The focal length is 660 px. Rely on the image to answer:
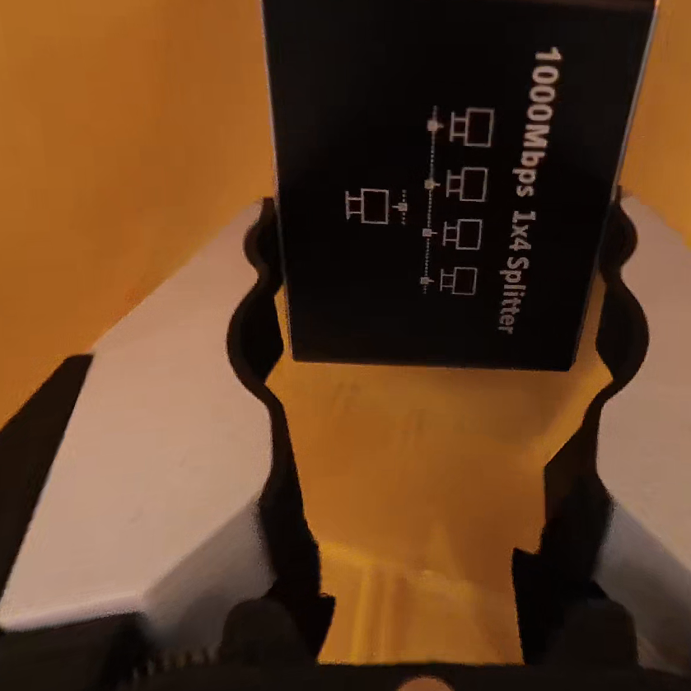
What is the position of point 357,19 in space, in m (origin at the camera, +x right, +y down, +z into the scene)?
(0.003, -0.053, 0.101)

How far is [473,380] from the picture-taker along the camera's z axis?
19.3 centimetres

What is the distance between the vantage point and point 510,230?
0.12 meters

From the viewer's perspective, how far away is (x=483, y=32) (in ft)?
0.33

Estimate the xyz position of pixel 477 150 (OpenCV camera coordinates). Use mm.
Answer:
(24, -35, 112)

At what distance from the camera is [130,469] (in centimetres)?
8.2

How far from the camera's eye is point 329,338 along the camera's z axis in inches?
5.62

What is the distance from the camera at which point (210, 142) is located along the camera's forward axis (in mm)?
155

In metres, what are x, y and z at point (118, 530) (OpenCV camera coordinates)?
(-0.022, 0.018, 0.076)

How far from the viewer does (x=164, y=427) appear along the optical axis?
0.09 meters

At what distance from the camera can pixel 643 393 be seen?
8.0cm

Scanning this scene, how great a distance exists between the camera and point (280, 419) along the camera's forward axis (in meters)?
0.09
